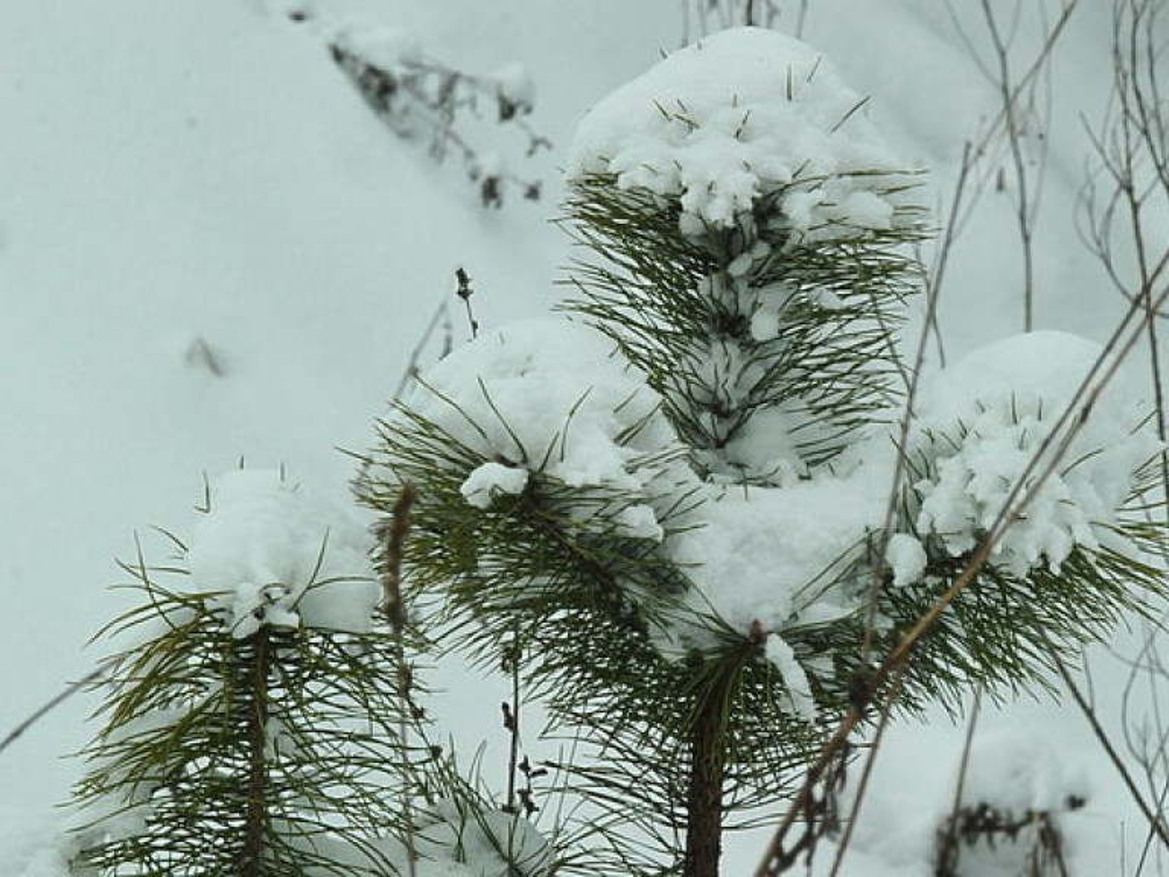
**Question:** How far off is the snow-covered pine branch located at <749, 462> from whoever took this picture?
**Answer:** About 103.1 cm from the camera.

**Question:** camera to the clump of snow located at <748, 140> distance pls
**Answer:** I'd estimate 98.8 cm.

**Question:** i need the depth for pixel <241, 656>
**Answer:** About 90.9 cm.

